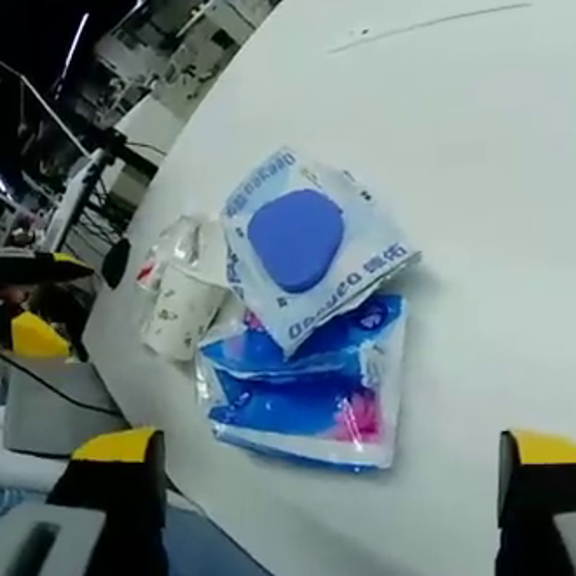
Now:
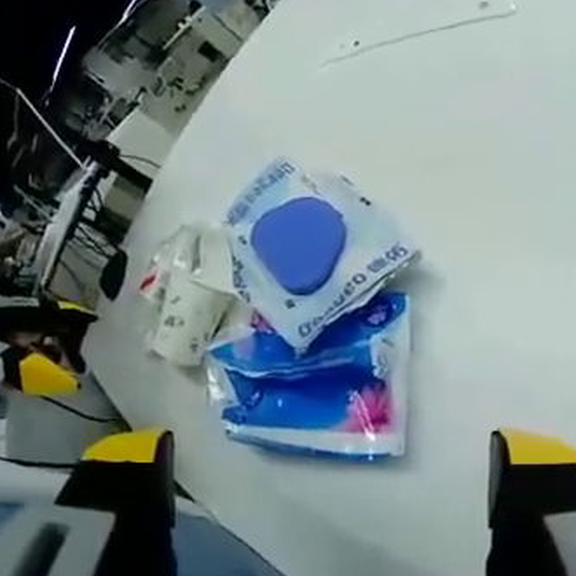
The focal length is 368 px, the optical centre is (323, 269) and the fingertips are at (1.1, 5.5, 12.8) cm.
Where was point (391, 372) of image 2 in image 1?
[381, 381]
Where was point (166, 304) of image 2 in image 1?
[161, 297]
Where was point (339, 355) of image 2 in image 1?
[328, 360]
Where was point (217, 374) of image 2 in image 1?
[206, 372]
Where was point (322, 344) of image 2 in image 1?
[311, 347]
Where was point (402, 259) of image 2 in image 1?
[400, 259]
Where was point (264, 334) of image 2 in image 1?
[255, 332]
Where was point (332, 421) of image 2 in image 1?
[320, 428]
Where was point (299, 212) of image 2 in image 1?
[297, 204]
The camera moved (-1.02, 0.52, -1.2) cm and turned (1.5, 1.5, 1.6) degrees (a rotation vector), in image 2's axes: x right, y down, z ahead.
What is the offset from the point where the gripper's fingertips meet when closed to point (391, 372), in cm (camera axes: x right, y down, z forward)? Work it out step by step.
Match in image 1: (381, 381)
Lens distortion: small
Without the rotation = (381, 381) rotated by (-1.5, -1.5, -1.6) degrees = (375, 390)
Parallax in y = 390 - 372 = 18 px
Pixels from centre = 390 - 269 = 121 px
Depth = (focal length * move down - pixels from centre * move ahead) / parallax = (368 * 0.52 - 121 * (-1.2)) / 18 = (191.36 - (-145.2)) / 18 = 336.56 / 18 = 18.7 cm
Right of the camera: about 3.6 cm
Down from the camera: about 5.5 cm
Offset = (right, down, depth) - fingertips = (3.6, 5.5, 18.7) - (1.1, 5.5, 12.8) = (2.5, 0.0, 5.9) cm
Would the fingertips close on that exact spot? no
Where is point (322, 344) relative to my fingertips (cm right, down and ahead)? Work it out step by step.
Match in image 1: (311, 347)
Lens distortion: small
Without the rotation = (311, 347) rotated by (-1.5, -1.5, -1.6) degrees = (304, 358)
Parallax in x = 304 - 322 = -18 px
Pixels from centre = 304 - 323 = -19 px
Depth = (focal length * move right - pixels from centre * move ahead) / parallax = (368 * (-1.02) - (-19) * (-1.2)) / (-18) = (-375.36 - 22.8) / (-18) = -398.16 / (-18) = 22.1 cm
Right of the camera = (x - centre x) * depth / focal length = (322 - 323) * 22.1 / 368 = -0.1 cm
Down from the camera = (y - centre y) * depth / focal length = (344 - 269) * 22.1 / 368 = 4.5 cm
Offset = (right, down, depth) - fingertips = (-0.1, 4.5, 22.1) - (1.1, 5.5, 12.8) = (-1.2, -1.0, 9.3) cm
Would the fingertips close on that exact spot? no
